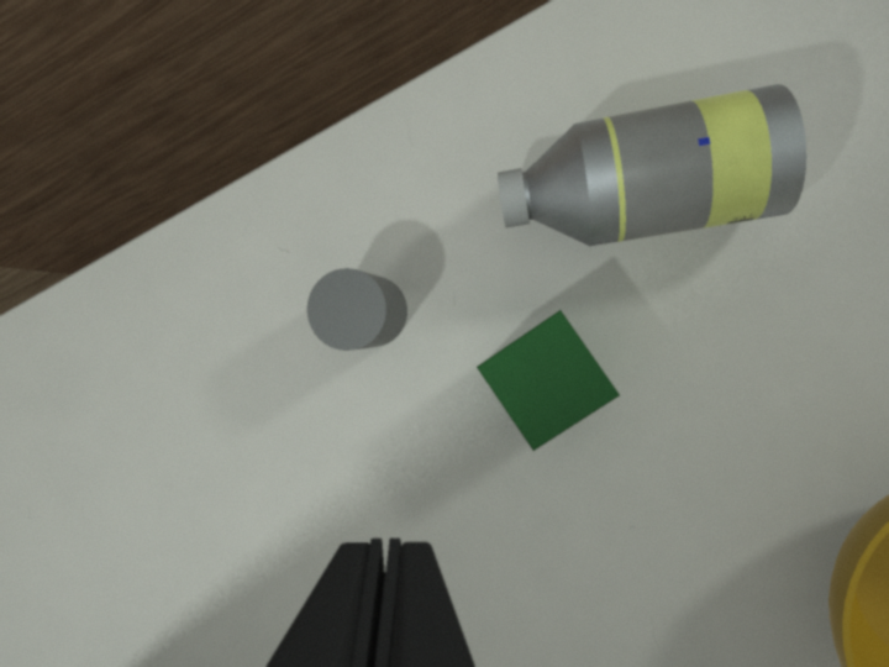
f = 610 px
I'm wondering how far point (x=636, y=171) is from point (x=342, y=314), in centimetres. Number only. 16.5
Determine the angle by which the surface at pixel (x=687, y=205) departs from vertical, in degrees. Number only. 44
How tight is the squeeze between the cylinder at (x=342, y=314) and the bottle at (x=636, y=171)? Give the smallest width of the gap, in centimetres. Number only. 7.3
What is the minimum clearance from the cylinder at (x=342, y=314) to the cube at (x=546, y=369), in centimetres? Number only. 5.4
